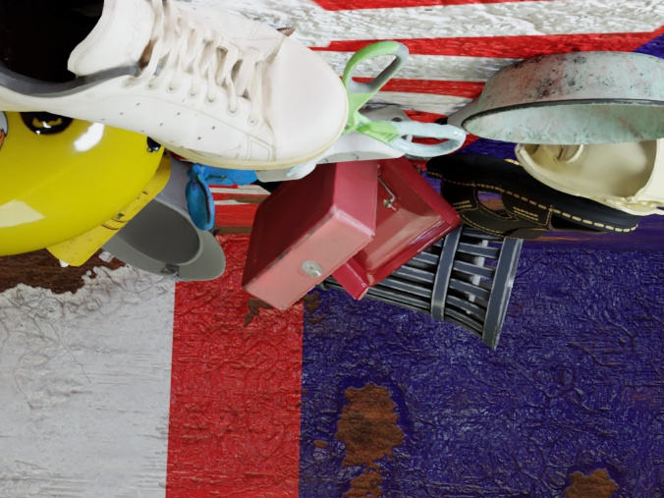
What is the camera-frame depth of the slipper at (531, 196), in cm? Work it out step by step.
Edge pixels: (438, 158), (620, 233)
True span parallel to the image plane ~ 19.6 cm
Span in the image = sqrt((620 - 438)**2 + (233 - 158)**2) = 197 px
Focal length ~ 900 px
Distance from the camera = focal length * true span / span in the image = 900 * 19.6 / 197 = 89.5 cm
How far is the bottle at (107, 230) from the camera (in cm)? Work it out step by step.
Edge pixels: (58, 260), (171, 169)
True span parallel to the image plane ~ 14.7 cm
Span in the image = sqrt((171 - 58)**2 + (260 - 169)**2) = 145 px
Distance from the camera = focal length * true span / span in the image = 900 * 14.7 / 145 = 91.2 cm
